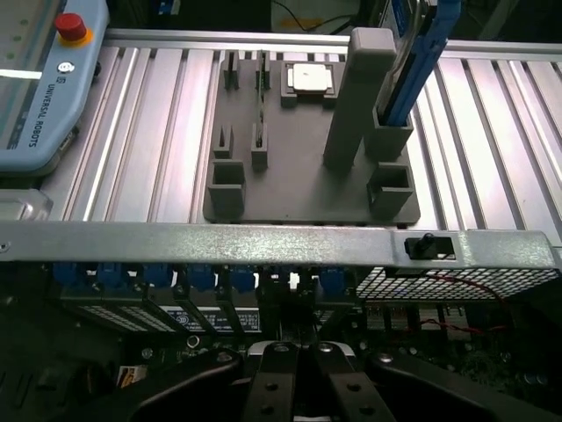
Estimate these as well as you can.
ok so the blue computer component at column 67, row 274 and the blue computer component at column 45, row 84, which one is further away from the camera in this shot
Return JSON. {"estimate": "blue computer component at column 45, row 84"}
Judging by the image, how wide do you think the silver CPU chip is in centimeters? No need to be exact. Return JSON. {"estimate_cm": 5}
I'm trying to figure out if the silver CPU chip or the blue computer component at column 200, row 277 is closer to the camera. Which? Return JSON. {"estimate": "blue computer component"}
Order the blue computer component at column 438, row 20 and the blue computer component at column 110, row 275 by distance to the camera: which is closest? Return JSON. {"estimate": "blue computer component at column 110, row 275"}
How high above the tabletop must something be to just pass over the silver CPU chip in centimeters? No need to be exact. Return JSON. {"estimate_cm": 2}
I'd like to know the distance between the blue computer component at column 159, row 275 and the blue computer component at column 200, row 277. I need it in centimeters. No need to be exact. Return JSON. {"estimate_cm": 2}
